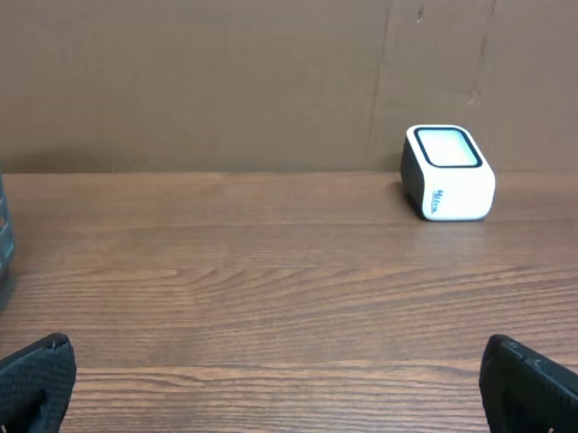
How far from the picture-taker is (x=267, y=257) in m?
0.419

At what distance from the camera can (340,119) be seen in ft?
1.945

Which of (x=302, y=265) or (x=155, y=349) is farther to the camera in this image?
(x=302, y=265)

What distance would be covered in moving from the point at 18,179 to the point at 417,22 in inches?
24.61

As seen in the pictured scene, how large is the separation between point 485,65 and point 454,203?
231 mm

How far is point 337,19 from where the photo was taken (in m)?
0.525

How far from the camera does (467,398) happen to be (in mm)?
280

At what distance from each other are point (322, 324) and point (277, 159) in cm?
34.0

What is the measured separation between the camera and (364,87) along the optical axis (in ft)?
1.874

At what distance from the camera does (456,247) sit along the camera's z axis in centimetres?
45.0

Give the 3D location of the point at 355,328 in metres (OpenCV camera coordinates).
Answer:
(0.056, 0.095, 0.334)

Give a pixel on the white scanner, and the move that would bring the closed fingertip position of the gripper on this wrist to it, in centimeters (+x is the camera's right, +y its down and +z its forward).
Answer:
(448, 190), offset (19.4, -6.5, 37.8)

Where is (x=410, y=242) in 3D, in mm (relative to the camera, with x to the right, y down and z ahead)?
(139, 30, 457)

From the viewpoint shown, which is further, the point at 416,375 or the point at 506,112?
the point at 506,112

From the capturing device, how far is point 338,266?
41.0 cm

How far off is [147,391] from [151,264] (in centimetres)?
15.7

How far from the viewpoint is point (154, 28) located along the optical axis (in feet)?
1.715

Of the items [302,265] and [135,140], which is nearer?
[302,265]
